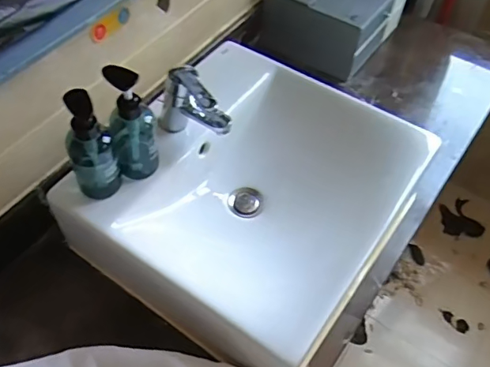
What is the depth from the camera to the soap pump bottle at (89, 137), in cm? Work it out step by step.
Edges: (71, 90), (107, 198)
Real size parallel to the image plane ≈ 17.0 cm
Size in pixels = sqrt((107 - 71)^2 + (198 - 90)^2) = 114 px
Focal length ≈ 490 px
Distance from the camera = focal length * real size / size in pixels = 490 * 17.0 / 114 = 73.1 cm
